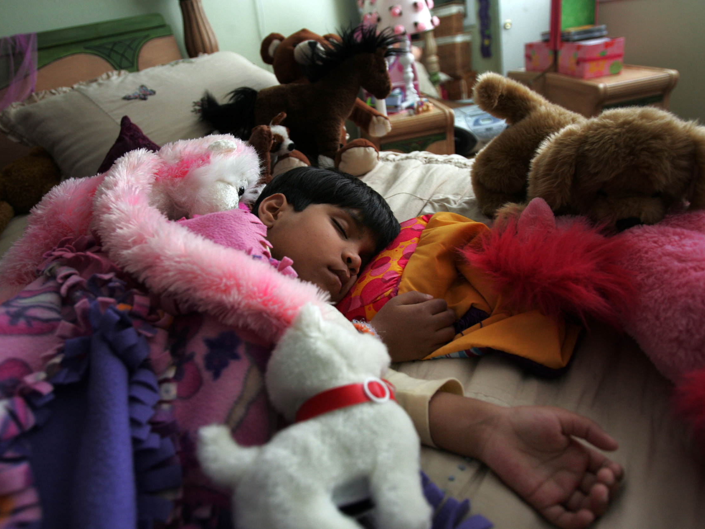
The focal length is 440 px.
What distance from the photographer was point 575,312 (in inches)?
27.7

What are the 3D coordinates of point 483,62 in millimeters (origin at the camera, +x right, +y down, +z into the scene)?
(862, -1334, 2942)

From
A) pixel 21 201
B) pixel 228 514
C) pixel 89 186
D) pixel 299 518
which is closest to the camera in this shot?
pixel 299 518

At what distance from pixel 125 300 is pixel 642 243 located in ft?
2.45

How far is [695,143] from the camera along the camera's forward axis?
0.69 metres

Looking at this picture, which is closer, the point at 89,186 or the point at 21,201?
the point at 89,186

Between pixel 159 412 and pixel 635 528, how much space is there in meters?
0.53

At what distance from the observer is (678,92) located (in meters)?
2.32

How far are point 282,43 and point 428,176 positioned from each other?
869 millimetres

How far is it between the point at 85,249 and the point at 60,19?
1.61 meters

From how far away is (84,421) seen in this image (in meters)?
0.46

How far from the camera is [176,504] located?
46cm

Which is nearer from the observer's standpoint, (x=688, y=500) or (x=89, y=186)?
(x=688, y=500)

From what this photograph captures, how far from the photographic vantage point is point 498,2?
2.61 m

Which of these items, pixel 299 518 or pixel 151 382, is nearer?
pixel 299 518

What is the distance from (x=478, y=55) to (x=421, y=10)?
43.4 inches

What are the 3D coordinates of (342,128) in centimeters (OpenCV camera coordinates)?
(-4, -50, 161)

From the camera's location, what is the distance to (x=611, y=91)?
196 centimetres

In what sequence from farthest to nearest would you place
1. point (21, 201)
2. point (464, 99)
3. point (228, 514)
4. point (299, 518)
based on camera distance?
point (464, 99)
point (21, 201)
point (228, 514)
point (299, 518)

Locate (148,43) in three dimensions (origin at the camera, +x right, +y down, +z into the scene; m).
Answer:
(-0.87, -0.94, 1.85)

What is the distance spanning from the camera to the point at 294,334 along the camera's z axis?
0.50 metres

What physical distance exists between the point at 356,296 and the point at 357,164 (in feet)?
2.31

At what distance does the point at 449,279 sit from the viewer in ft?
3.02
